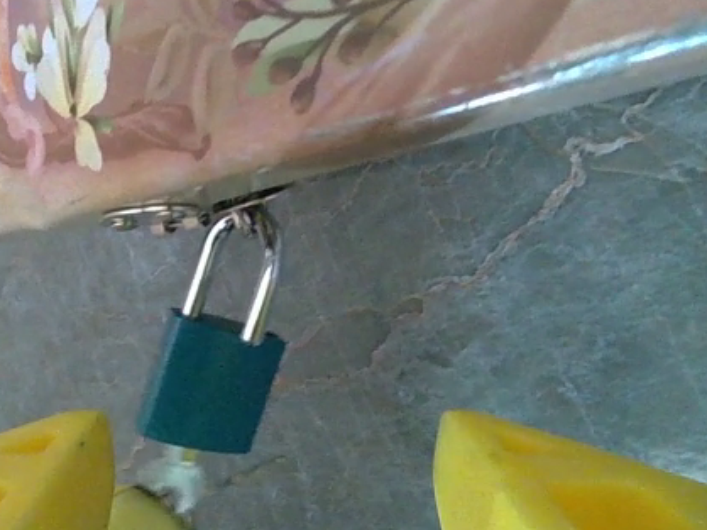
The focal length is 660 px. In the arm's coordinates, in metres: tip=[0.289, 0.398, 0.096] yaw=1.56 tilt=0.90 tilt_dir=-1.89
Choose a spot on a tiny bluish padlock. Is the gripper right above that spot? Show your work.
Tiny bluish padlock: pixel (219, 363)
Going straight down, the gripper lands at: (545, 308)
Offset right in the picture ~ -0.033 m
Offset up in the picture ~ -0.005 m
Picture right, in the arm's axes = (cos(yaw), sin(yaw)) = (cos(1.56), sin(1.56)) = (0.011, 1.000)
Picture up, in the arm's axes = (-sin(yaw), cos(yaw)) = (-1.000, 0.011)
Move = offset right * picture right + offset up * picture up = -0.033 * (0.011, 1.000) + (-0.005) * (-1.000, 0.011) = (0.005, -0.033) m
New position = tip + move = (0.289, 0.398) + (0.005, -0.033) = (0.294, 0.365) m
Length of the move = sqrt(0.005**2 + (-0.033)**2) = 0.033 m
Lined up (within 0.02 m)? 0.033 >= 0.02, so no
